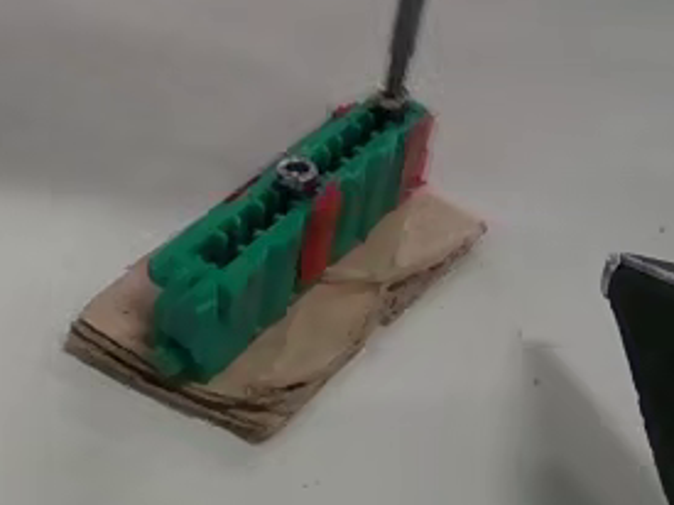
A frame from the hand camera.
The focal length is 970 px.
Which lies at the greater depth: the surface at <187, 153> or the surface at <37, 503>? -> surface at <187, 153>
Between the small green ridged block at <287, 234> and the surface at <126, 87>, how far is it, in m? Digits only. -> 0.055
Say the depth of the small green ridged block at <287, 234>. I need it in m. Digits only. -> 0.113
